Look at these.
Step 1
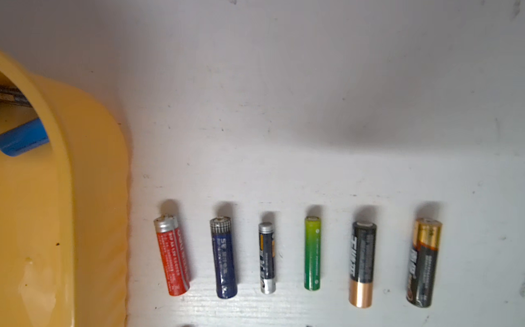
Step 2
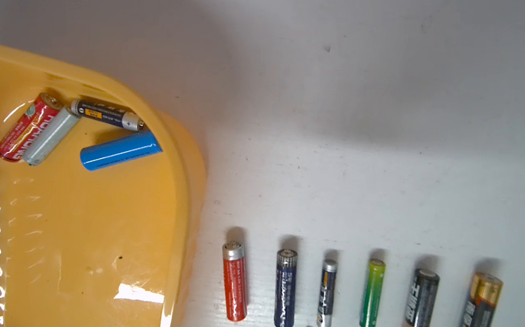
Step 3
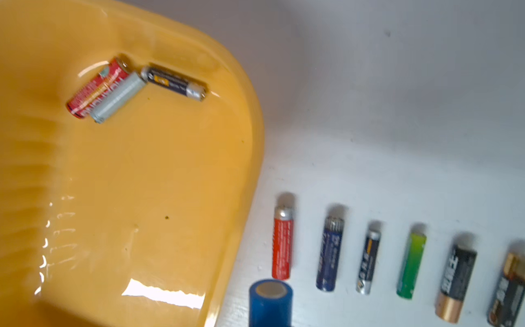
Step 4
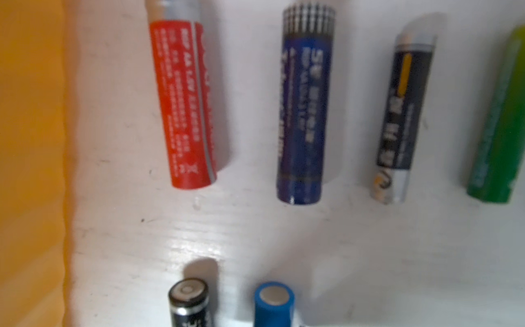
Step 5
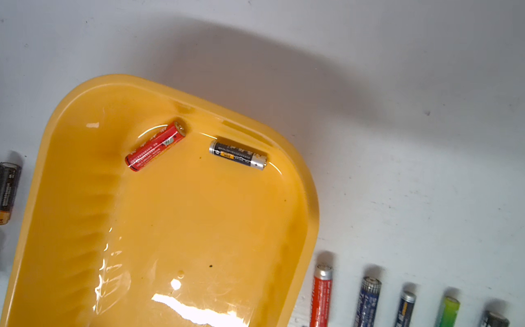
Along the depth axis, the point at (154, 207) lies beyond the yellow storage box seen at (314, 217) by 7.3 centimetres.
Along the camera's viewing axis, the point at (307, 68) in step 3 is 18.9 centimetres out.
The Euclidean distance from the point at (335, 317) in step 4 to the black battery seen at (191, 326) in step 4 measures 5.1 centimetres.
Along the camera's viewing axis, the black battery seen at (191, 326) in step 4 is 8.7 centimetres out.
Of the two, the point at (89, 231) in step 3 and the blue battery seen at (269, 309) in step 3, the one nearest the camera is the blue battery seen at (269, 309) in step 3.
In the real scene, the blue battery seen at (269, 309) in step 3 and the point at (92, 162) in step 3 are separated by 18.1 centimetres, point to point.
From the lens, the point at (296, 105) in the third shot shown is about 19.0 centimetres away.
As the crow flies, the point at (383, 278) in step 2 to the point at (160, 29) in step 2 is 19.8 centimetres.
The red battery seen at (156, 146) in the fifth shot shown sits 20.3 centimetres from the camera.
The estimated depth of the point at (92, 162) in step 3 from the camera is 20.1 centimetres.
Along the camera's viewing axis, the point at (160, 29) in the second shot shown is 17.2 centimetres out.
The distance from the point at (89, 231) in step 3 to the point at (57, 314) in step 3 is 7.1 centimetres.
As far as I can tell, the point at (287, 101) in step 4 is 7.2 centimetres from the camera.
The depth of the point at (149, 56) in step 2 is 17.4 centimetres.
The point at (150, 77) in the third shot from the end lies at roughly 18.8 centimetres from the camera.
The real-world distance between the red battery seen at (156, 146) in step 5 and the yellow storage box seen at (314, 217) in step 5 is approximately 12.7 centimetres.
